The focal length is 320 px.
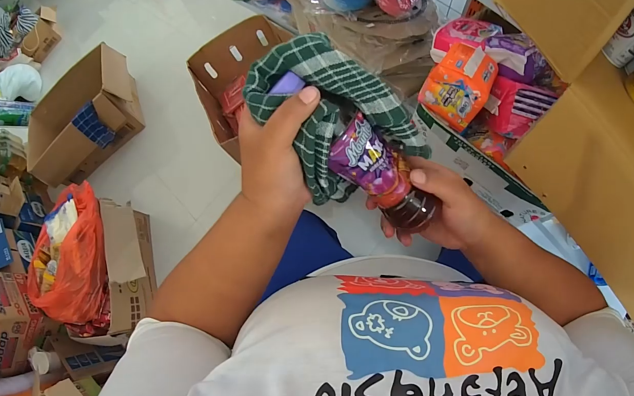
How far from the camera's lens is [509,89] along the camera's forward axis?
1.248 feet

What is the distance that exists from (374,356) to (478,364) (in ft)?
0.237

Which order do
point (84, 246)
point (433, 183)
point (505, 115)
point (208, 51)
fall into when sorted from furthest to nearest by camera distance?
point (208, 51) > point (84, 246) > point (505, 115) > point (433, 183)

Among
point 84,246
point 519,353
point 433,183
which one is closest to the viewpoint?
point 519,353

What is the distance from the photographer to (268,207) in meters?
0.260

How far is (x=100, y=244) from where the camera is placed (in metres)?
0.838

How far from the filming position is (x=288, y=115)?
0.219 metres

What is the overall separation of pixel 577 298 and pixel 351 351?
29.9cm

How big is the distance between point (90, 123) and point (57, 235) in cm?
56.7

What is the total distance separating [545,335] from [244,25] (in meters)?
1.102

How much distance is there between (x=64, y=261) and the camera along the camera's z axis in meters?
0.726

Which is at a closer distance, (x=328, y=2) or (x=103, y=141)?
(x=328, y=2)

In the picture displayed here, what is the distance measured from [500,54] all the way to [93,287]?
119.2 cm

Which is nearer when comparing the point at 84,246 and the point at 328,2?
the point at 328,2

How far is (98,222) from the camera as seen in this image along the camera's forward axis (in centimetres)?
84.7

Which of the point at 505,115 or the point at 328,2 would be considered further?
the point at 328,2

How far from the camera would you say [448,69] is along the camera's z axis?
1.247ft

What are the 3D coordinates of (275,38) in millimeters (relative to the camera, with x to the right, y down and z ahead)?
(-146, -528, 941)

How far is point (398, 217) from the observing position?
0.295m

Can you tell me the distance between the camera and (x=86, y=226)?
2.626 feet

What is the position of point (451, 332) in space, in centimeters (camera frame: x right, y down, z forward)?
(9.4, 9.4, 19.3)

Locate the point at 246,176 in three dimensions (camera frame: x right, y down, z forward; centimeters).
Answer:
(-5.9, -1.9, 26.2)

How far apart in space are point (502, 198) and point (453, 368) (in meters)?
0.414
